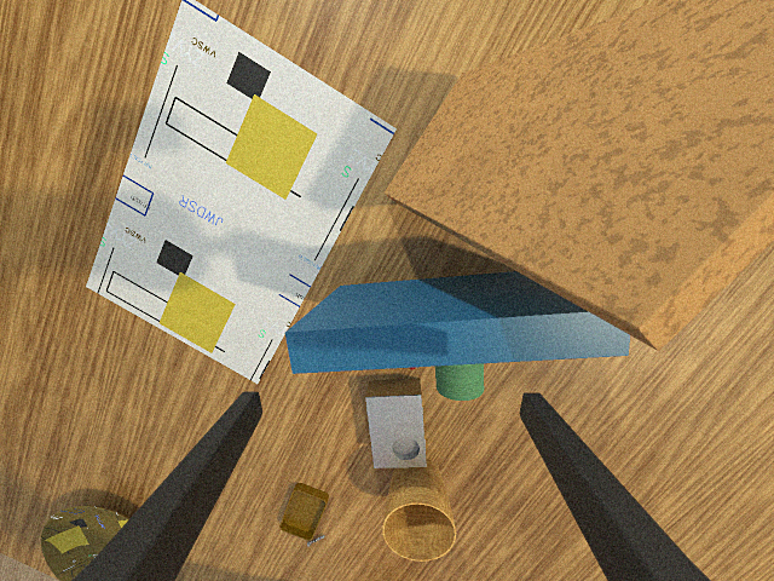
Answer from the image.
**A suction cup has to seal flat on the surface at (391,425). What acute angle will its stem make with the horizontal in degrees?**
Approximately 90°

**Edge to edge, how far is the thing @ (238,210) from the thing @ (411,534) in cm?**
Approximately 18.0 cm

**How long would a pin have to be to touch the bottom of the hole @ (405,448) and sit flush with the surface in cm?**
Approximately 0.6 cm

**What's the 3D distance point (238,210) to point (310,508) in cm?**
Approximately 35.5 cm

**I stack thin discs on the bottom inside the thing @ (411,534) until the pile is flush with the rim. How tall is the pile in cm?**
Approximately 5.9 cm

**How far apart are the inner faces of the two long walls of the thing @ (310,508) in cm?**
Approximately 4.0 cm

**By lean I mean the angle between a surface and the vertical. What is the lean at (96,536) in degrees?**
Approximately 90°

